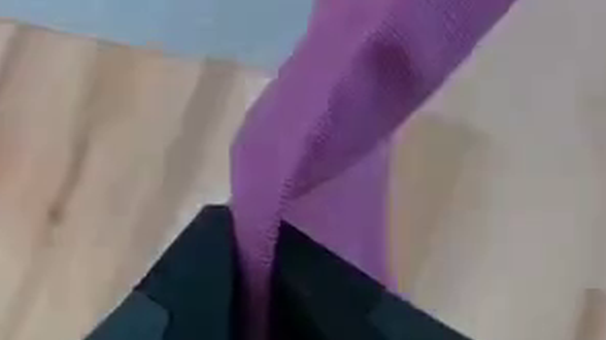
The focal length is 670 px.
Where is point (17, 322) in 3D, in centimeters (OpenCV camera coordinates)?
(-16.7, 9.0, 37.4)

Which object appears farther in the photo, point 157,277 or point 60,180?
point 60,180

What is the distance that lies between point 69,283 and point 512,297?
235mm

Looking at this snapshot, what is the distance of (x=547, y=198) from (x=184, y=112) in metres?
0.194

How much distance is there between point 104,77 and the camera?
1.288 feet

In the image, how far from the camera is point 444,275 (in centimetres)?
35.3

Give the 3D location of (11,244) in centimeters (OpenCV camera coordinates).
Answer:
(-17.6, 4.6, 38.3)

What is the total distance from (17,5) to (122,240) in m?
0.173

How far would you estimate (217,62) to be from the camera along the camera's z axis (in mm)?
385

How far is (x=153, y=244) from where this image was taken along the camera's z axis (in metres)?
0.372

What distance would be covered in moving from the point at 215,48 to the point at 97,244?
0.133 m

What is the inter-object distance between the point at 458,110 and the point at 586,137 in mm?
60

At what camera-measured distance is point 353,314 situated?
0.072 m

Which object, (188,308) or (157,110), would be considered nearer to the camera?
(188,308)

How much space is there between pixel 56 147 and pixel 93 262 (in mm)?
75

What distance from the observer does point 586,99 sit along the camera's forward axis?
0.358 metres

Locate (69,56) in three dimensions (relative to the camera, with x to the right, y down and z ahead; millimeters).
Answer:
(-146, -71, 398)

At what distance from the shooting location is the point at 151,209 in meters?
0.376

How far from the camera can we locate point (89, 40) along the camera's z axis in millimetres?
398

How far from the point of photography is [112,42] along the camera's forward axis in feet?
1.298

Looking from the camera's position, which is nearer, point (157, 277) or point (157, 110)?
point (157, 277)
